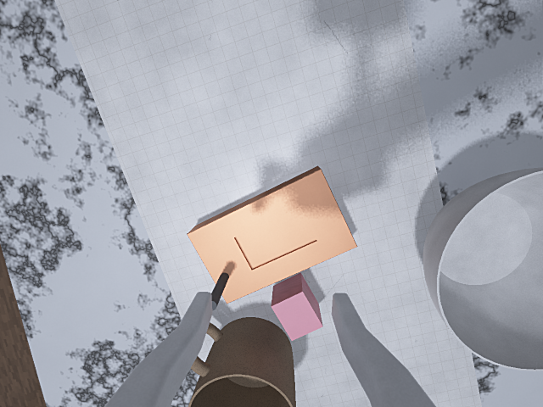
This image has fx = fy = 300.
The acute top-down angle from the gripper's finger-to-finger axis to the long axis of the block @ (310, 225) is 27°.
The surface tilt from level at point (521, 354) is 82°.
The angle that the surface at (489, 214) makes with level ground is 0°.
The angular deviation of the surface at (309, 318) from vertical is 90°.
